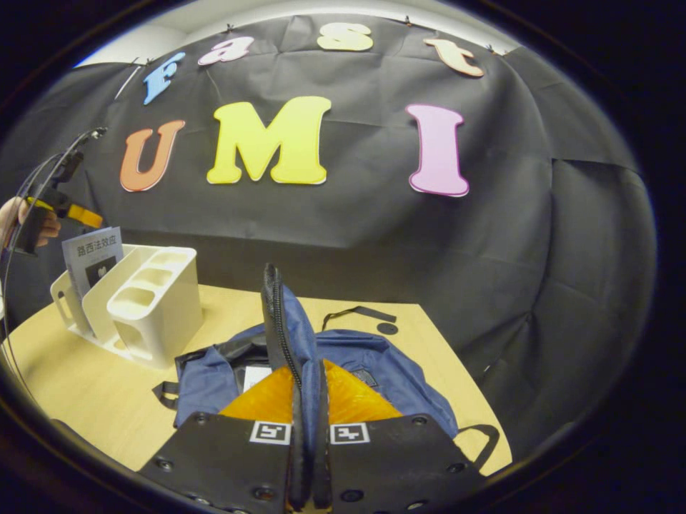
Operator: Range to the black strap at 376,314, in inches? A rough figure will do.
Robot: 25 in.
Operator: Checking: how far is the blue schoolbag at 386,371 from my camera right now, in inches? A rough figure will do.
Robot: 13 in.
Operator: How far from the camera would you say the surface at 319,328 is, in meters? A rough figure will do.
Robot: 0.53 m.
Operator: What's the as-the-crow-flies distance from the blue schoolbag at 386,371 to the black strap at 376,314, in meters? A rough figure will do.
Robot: 0.28 m.
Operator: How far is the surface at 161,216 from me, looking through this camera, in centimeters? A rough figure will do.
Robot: 61 cm.
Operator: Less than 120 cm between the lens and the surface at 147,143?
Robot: Yes.
